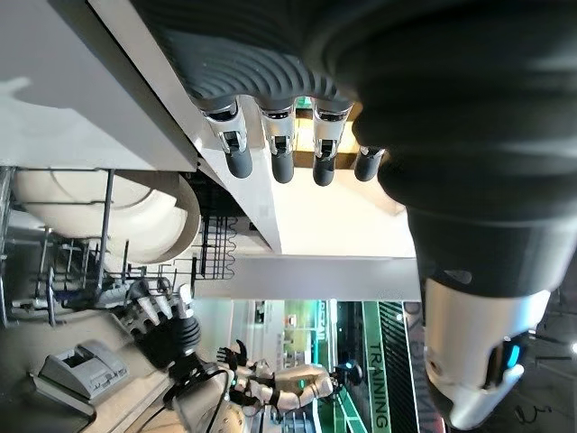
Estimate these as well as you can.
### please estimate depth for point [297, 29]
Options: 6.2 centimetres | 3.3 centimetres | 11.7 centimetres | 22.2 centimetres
6.2 centimetres

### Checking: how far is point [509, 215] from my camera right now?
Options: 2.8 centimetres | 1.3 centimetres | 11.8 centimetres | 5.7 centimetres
5.7 centimetres

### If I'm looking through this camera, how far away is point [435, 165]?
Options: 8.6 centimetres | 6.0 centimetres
6.0 centimetres

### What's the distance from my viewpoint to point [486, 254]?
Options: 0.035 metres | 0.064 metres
0.064 metres

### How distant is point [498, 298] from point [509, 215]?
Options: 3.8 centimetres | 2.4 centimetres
2.4 centimetres

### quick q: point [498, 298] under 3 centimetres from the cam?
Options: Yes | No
No

